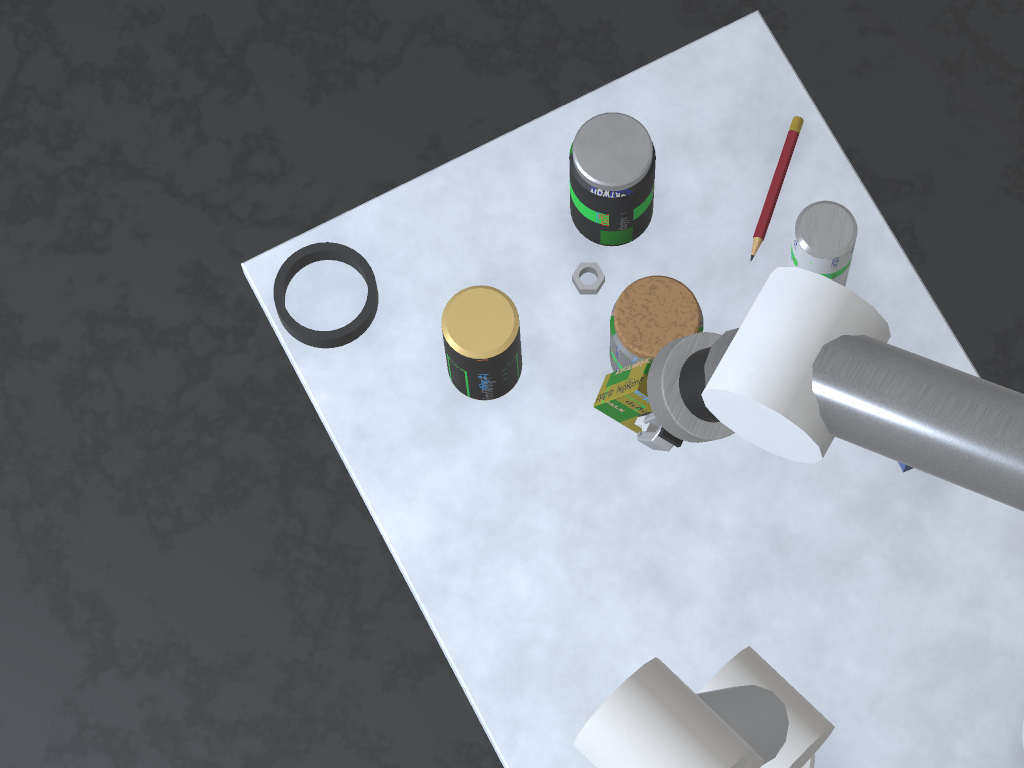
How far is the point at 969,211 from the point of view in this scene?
143.66 inches

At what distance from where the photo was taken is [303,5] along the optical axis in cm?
375.9

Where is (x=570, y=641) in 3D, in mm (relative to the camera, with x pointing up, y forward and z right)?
(-221, 2562, 50)

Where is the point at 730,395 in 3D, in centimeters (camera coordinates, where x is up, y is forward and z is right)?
(-0.8, 209.3, 15.3)

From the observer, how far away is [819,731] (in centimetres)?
233.5

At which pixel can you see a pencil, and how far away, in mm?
(776, 183), 2679 mm

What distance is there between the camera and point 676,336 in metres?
2.531

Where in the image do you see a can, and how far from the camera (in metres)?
[482,342], 2.520 metres

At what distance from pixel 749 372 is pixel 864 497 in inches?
21.19

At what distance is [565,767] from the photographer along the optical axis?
8.293ft

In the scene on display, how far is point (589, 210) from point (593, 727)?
69.2 cm

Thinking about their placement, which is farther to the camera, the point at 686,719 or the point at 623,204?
the point at 623,204

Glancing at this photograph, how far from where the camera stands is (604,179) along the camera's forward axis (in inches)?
100.06

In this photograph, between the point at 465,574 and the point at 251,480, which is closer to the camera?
the point at 465,574

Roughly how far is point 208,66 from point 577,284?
1211mm

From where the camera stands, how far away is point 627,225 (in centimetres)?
262.7

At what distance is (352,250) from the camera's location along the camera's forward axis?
265.4cm

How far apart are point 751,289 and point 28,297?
127.2 centimetres

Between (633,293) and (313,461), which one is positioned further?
(313,461)
